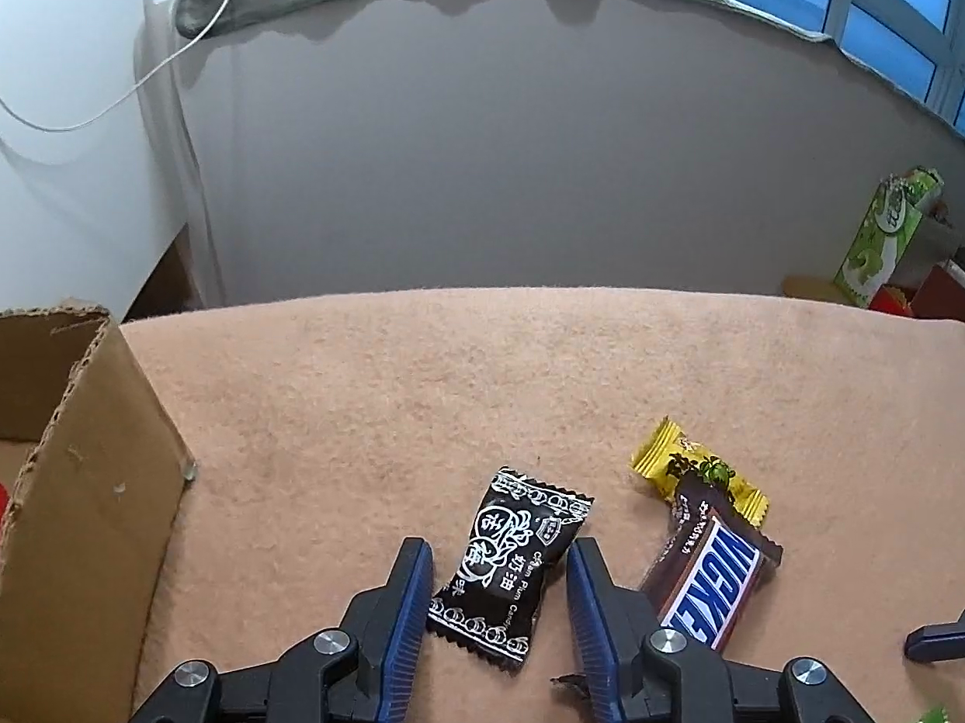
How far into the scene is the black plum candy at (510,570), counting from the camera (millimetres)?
Roughly 116mm
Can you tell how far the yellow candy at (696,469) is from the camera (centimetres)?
Roughly 13.7cm
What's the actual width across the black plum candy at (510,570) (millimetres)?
Roughly 22mm
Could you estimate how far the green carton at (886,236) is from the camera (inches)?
Roughly 23.2in
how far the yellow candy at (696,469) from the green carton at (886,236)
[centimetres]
Roughly 85.1cm
